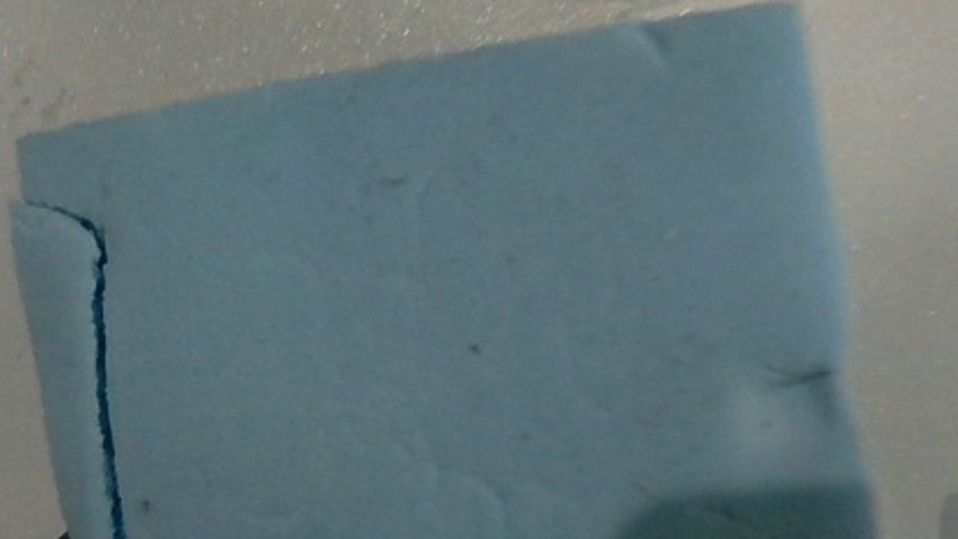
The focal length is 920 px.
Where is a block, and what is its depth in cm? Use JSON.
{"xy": [450, 443], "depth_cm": 6.4}
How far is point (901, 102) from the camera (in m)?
0.123
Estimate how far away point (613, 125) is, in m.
0.064
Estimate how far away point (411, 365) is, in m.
0.064
